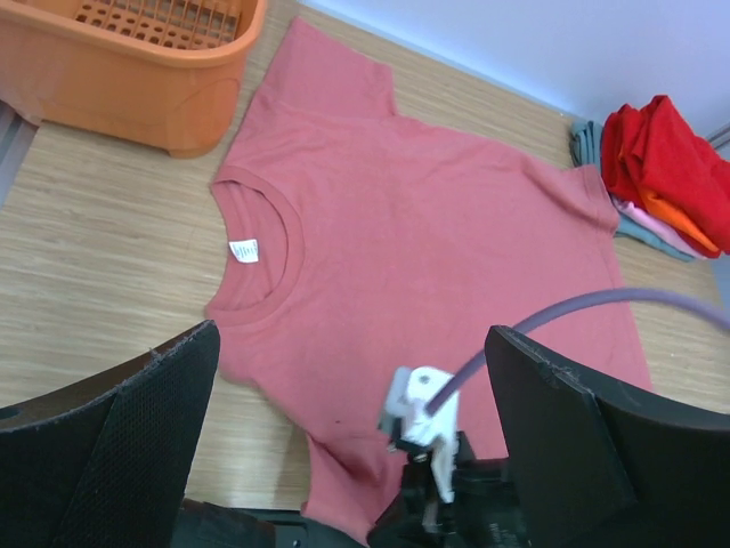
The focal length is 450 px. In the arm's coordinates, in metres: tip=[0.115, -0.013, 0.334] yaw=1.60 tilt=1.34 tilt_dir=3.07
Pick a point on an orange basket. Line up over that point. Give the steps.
Orange basket: pixel (143, 71)
Going straight down, the gripper lands at: (230, 432)
Offset right in the picture ≈ -0.122 m
Offset up in the picture ≈ 0.273 m
Picture right, in the arm's axes = (cos(yaw), sin(yaw)) = (cos(1.60), sin(1.60)) = (-0.029, 1.000)
Picture up, in the arm's axes = (-sin(yaw), cos(yaw)) = (-1.000, -0.029)
Move = offset right · picture right + offset up · picture up = -0.122 · (-0.029, 1.000) + 0.273 · (-1.000, -0.029) = (-0.269, -0.130) m
Target = tip + move = (0.115, -0.013) + (-0.269, -0.130) = (-0.154, -0.143) m
Length of the move = √((-0.269)² + (-0.130)²) = 0.299 m
Lined up already (within 0.02 m)? 0.299 ≥ 0.02, so no
